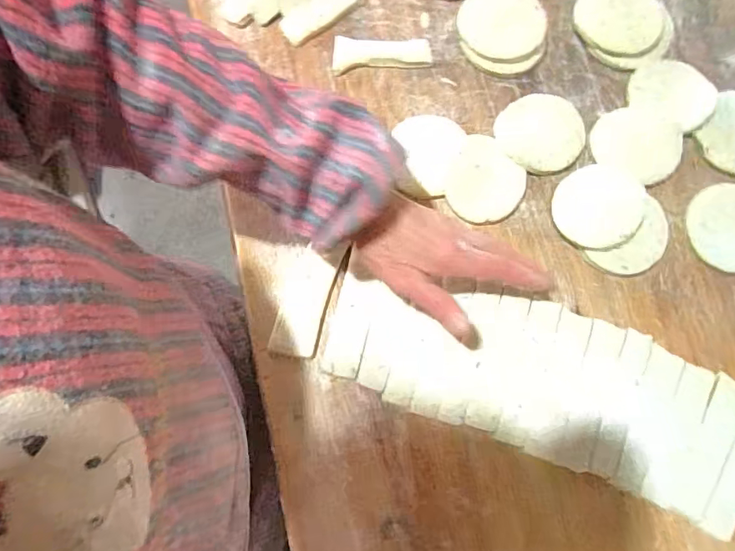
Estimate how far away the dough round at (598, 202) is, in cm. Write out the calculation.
Opposite edges: (550, 206), (645, 206)
Actual size ≈ 8.2 cm
Size in the image = 645 − 550 = 95 px
Focal length ≈ 490 px
Depth = focal length × actual size / size in the image = 490 × 8.2 / 95 = 42.3 cm
